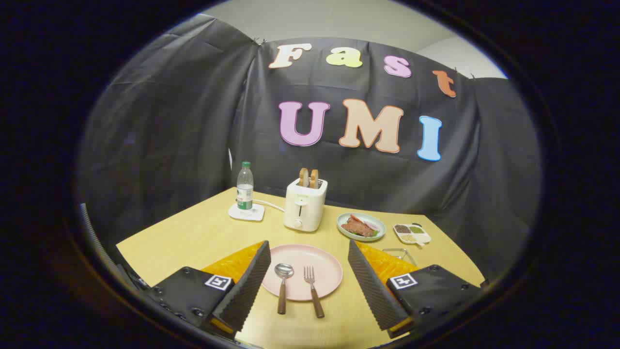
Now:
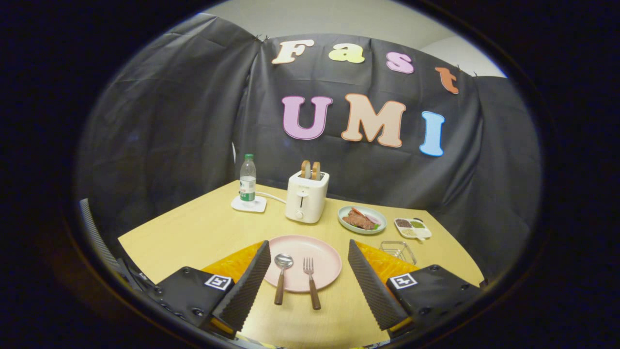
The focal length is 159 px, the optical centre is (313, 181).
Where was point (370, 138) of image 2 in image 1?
[368, 144]
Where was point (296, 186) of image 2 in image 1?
[294, 194]
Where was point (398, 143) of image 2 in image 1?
[396, 149]
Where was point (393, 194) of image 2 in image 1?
[391, 200]
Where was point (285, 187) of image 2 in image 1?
[282, 195]
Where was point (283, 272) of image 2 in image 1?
[284, 282]
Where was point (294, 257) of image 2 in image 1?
[294, 266]
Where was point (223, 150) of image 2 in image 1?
[219, 156]
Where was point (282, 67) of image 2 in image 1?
[279, 72]
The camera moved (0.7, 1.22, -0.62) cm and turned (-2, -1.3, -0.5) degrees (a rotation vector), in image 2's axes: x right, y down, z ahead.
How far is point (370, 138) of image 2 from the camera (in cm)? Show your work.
Match in image 1: (368, 144)
Lens distortion: too large to triangulate
Depth by eye ≈ 82.2 cm
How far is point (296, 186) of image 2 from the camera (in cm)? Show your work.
Match in image 1: (294, 194)
Lens distortion: small
Corrected for the turn = (294, 194) rotated by (2, 1.3, 0.5) degrees = (298, 188)
Disparity in x = 298 - 296 = 2 px, too small to triangulate
Depth by eye ≈ 50.4 cm
